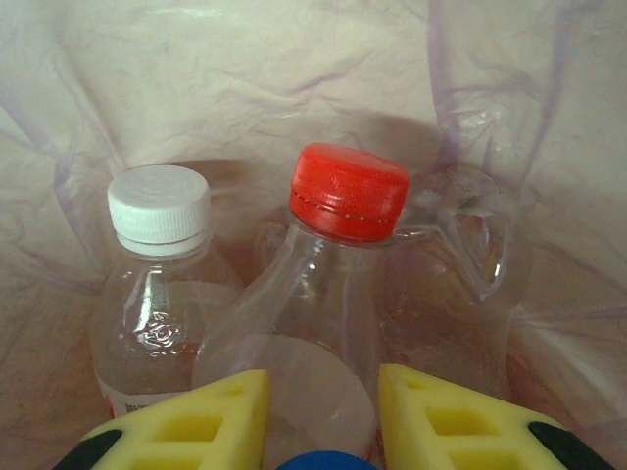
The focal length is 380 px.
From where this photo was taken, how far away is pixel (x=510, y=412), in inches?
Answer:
2.6 in.
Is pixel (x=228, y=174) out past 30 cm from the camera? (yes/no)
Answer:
No.
